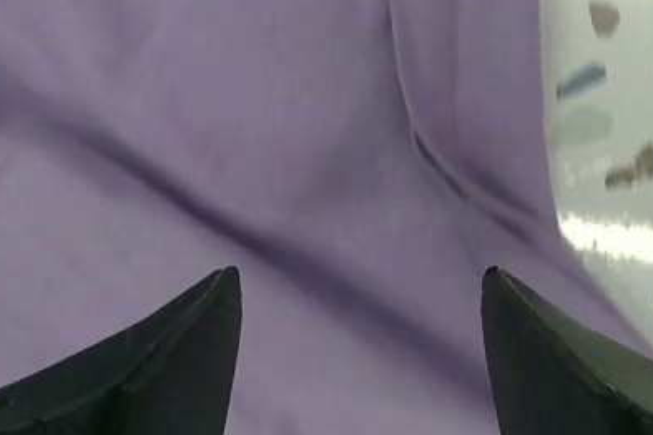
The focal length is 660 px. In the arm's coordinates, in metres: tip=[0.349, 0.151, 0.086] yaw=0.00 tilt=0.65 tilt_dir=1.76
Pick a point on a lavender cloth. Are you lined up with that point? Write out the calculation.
Lavender cloth: pixel (140, 48)
Spot straight below the gripper: (394, 208)
Error right in the image ~ -0.086 m
Error up in the image ~ 0.053 m
Image right, in the arm's axes = (cos(yaw), sin(yaw)) = (cos(0.00), sin(0.00)) = (1.000, 0.000)
Image up, in the arm's axes = (-sin(yaw), cos(yaw)) = (0.000, 1.000)
Move = error right * image right + error up * image up = -0.086 * (1.000, 0.000) + 0.053 * (0.000, 1.000) = (-0.086, 0.053) m
Target = tip + move = (0.349, 0.151) + (-0.086, 0.053) = (0.263, 0.204) m
Length of the move = sqrt((-0.086)**2 + 0.053**2) = 0.101 m
Lined up (within 0.02 m)? 0.101 >= 0.02, so no
